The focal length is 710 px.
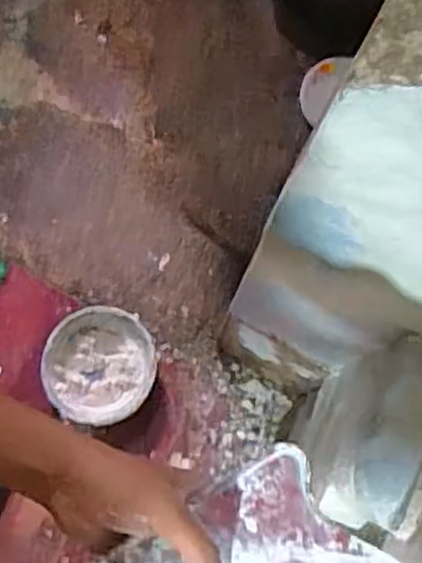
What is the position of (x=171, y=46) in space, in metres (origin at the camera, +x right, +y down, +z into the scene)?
(-0.094, -0.570, 1.659)

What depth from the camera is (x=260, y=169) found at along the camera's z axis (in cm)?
156.7

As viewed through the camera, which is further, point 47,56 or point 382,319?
point 47,56

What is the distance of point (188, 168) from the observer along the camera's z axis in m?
1.558

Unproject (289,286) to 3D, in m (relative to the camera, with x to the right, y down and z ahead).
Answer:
(0.091, 0.003, 0.855)

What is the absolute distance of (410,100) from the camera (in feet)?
1.379

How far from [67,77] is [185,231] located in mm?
470

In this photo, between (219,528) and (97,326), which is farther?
(97,326)

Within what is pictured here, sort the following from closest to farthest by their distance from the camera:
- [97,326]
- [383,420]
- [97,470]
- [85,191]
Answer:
[97,470] < [383,420] < [97,326] < [85,191]

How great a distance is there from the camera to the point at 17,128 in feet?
5.001

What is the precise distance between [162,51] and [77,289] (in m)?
0.626

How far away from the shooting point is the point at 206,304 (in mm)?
1422

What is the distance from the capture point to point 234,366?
1.388 m

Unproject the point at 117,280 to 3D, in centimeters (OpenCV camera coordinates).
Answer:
(-18.9, -0.3, 143.2)

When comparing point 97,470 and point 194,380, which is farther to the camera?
point 194,380

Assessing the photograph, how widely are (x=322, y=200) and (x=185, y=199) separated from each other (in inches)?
38.23

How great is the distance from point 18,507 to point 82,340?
31.2 centimetres

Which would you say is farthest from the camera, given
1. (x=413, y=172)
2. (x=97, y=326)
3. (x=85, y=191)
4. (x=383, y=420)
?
(x=85, y=191)

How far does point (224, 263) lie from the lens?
146.4 cm

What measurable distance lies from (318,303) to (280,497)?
16.51 inches

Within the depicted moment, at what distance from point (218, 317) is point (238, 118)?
496 millimetres

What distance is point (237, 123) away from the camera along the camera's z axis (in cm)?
161.8

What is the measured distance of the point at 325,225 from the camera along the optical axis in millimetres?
612
